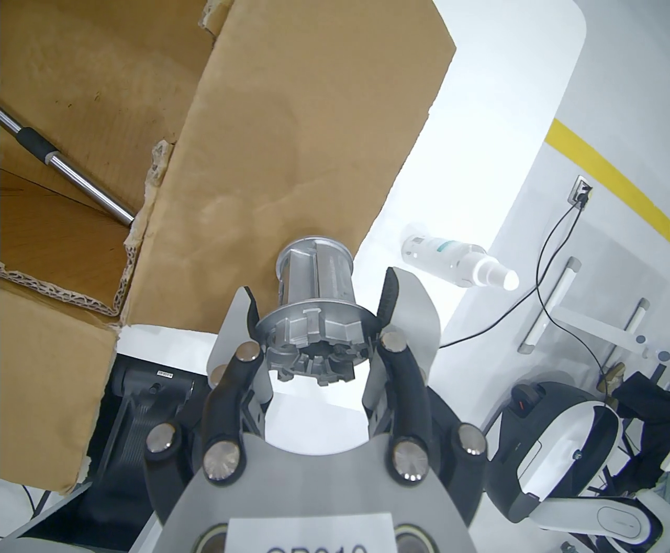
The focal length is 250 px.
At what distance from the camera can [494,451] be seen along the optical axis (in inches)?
48.59

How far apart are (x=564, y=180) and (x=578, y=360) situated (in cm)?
96.7

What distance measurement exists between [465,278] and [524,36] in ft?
1.01

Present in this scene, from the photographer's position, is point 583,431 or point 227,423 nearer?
point 227,423

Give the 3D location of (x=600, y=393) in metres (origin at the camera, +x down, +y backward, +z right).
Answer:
(0.697, -1.366, 1.571)

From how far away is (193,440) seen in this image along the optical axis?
0.07 metres

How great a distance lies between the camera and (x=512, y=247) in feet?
3.40

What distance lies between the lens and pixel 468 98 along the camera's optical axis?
0.28 metres

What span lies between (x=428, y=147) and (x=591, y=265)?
1472 millimetres

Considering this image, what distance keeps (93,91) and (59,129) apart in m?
0.05

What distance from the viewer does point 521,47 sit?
0.27m

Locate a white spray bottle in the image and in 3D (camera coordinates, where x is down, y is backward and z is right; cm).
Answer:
(449, 259), at (-1.1, -23.0, 10.8)

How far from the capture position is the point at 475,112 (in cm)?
28.3

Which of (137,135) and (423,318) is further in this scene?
(137,135)

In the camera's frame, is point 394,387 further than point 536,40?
No

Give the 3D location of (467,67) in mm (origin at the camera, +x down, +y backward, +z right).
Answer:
(-229, -268, 152)

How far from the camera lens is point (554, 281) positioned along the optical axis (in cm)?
113.2

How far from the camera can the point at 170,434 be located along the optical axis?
67 mm
